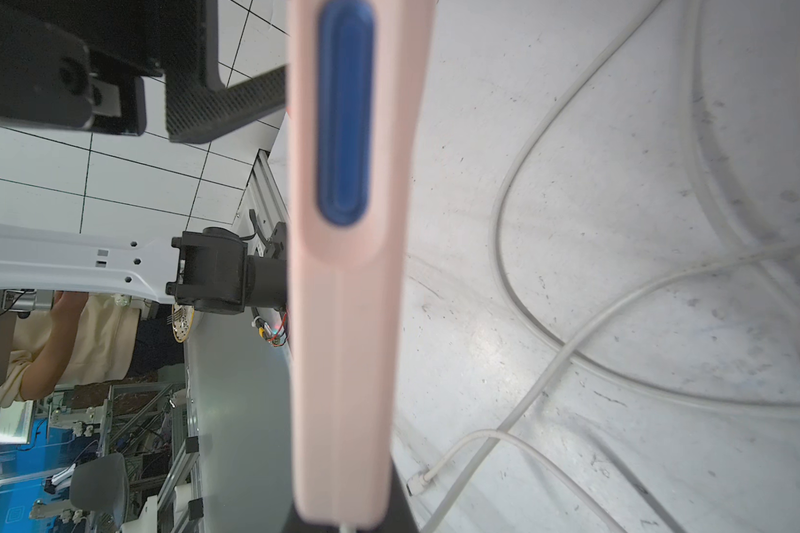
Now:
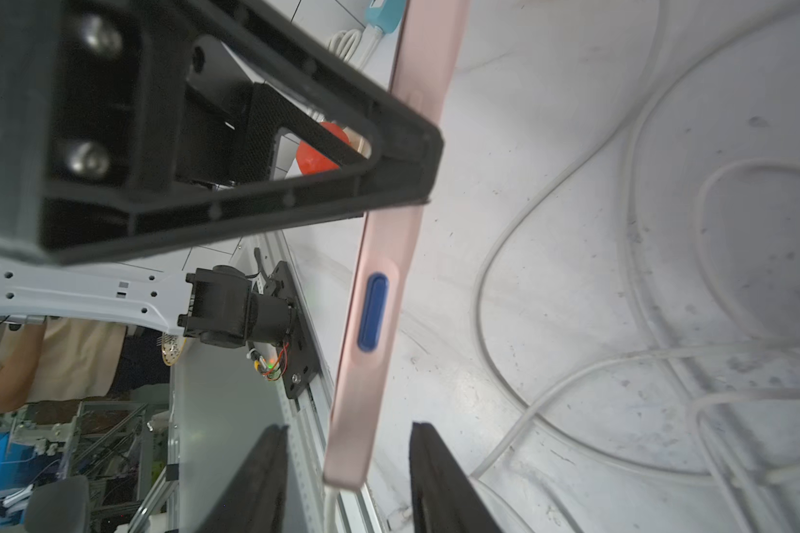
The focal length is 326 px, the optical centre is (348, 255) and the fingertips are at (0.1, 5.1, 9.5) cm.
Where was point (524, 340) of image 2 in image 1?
[557, 268]
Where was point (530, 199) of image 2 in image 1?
[557, 98]
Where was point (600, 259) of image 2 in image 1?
[655, 154]
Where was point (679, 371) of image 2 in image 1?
[776, 275]
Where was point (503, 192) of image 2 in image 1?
[523, 97]
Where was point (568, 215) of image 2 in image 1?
[608, 107]
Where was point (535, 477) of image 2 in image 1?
[576, 423]
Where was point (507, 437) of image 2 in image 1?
[539, 381]
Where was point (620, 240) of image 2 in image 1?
[683, 124]
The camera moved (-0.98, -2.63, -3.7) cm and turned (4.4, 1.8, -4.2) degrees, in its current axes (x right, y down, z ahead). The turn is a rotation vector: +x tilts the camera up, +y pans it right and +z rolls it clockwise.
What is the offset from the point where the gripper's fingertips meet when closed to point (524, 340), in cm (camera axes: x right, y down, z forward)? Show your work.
In image 1: (557, 268)
Lens distortion: small, but non-square pixels can throw off triangulation
Estimated depth ≈ 23.5 cm
Right of the camera ≈ 12.8 cm
Down from the camera ≈ 5.8 cm
From the fingertips = (right, down, depth) - fingertips = (12.8, 5.8, 23.5) - (0.1, 5.1, 9.5) = (12.7, 0.7, 14.0) cm
If I closed now, would that point be between the fingertips? no
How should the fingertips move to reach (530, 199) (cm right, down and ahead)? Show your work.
In image 1: (557, 98)
Lens distortion: small, but non-square pixels can throw off triangulation
Estimated depth ≈ 25.6 cm
Right of the camera ≈ 14.3 cm
Down from the camera ≈ -4.1 cm
From the fingertips = (right, down, depth) - fingertips = (14.3, -4.1, 25.6) - (0.1, 5.1, 9.5) = (14.2, -9.2, 16.1) cm
If I closed now, would that point be between the fingertips? no
